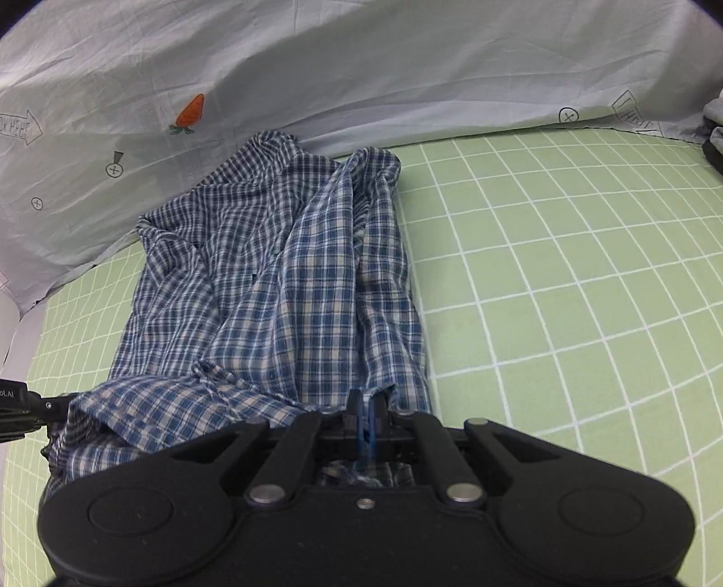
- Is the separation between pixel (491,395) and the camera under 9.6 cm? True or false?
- False
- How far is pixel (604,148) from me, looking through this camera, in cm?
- 28.7 cm
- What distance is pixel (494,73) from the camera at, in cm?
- 29.9 cm
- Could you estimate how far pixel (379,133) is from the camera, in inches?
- 13.8 in
